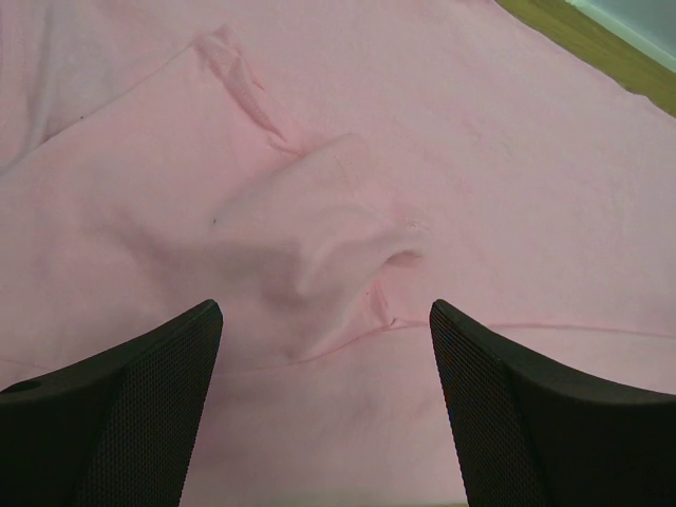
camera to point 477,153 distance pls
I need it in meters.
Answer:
0.288
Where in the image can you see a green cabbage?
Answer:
not in frame
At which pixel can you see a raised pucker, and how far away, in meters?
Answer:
338,227, 0.223 m
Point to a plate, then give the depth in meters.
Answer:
can't see any plate
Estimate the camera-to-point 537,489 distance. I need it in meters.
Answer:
0.071
